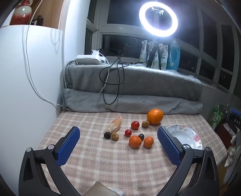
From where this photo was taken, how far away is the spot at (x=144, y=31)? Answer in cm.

86.7 cm

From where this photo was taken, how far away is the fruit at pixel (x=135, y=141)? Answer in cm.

26.1 cm

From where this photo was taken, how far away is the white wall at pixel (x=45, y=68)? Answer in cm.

25.3 cm

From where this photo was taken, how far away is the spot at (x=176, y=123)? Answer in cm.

37.8 cm

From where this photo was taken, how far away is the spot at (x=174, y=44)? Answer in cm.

59.6 cm

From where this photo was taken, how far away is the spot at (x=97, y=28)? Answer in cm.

82.4 cm

